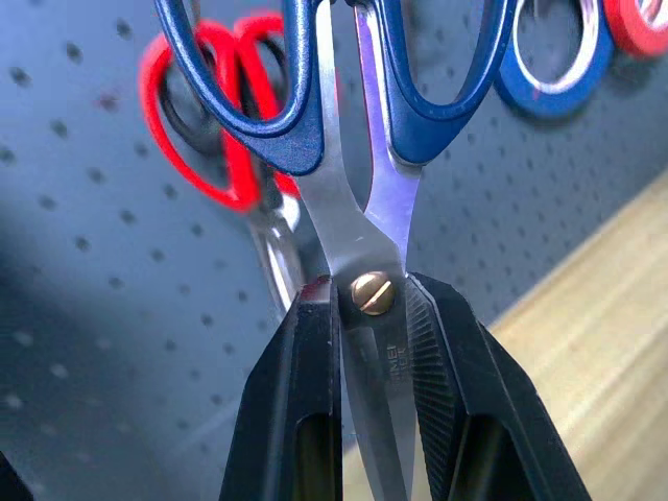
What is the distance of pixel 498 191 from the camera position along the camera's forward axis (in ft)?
1.05

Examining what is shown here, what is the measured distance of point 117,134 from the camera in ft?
0.66

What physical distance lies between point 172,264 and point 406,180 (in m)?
0.17

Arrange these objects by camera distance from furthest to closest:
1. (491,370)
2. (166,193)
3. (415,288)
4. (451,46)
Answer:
(451,46)
(166,193)
(415,288)
(491,370)

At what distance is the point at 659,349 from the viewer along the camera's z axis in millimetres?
278

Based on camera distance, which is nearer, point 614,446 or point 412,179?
point 412,179

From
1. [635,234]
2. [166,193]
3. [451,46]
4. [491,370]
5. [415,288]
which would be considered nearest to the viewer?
[491,370]

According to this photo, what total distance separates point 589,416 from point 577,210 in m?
0.19

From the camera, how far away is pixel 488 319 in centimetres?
36.0

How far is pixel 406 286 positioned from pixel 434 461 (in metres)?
0.04

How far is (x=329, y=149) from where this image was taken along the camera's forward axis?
0.293ft

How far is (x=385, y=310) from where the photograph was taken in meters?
0.10

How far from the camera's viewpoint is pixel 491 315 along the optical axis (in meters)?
0.35

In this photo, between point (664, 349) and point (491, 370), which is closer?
point (491, 370)

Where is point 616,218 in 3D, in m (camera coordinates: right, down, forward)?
(0.272, -0.032, 0.389)

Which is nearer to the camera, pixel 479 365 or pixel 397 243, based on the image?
pixel 479 365

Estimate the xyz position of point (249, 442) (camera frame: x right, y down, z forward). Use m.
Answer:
(-0.012, 0.028, 0.060)

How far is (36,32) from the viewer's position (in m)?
0.18

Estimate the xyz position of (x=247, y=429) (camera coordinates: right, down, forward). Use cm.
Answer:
(-1.3, 2.7, 6.2)

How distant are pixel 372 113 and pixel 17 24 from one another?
0.18 metres

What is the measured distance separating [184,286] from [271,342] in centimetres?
16.9

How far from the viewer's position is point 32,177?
0.19m

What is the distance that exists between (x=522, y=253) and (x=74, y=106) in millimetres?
335
